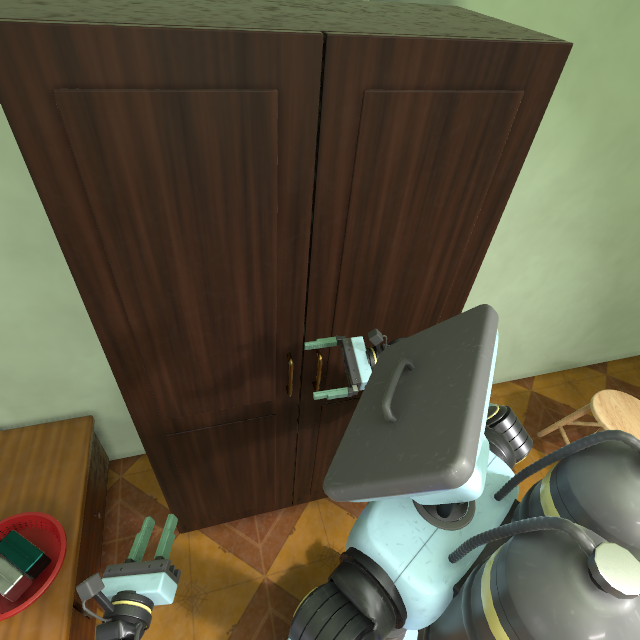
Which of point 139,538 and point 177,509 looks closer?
point 139,538

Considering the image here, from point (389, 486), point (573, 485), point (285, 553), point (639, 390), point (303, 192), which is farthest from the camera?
point (639, 390)

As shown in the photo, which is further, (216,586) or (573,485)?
(216,586)

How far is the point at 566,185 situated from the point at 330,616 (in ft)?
5.580

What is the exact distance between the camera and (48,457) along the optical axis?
1616 mm

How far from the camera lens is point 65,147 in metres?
0.672

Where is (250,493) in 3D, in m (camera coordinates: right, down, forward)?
(-0.280, 0.698, 1.675)

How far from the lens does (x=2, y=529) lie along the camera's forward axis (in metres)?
1.381

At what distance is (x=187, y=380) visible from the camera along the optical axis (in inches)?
44.03

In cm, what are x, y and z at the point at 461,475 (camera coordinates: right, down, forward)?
(13.2, 14.5, 38.7)

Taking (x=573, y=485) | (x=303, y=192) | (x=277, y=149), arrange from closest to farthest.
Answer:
(x=573, y=485) < (x=277, y=149) < (x=303, y=192)

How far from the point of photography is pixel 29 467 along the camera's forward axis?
1.583 metres

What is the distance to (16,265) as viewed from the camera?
124.8 centimetres

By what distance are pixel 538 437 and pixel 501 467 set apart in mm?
1896

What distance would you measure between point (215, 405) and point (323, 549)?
39.83 inches

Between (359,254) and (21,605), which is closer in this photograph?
(359,254)

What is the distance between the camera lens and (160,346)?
3.312 ft

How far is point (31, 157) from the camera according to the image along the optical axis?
26.31 inches

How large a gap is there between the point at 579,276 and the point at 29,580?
2531 mm

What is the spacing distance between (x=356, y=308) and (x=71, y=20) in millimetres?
789

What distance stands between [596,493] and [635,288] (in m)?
2.306

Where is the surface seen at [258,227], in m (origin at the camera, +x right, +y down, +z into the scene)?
(-0.127, -0.191, 0.860)

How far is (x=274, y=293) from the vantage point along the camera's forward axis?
3.259 feet
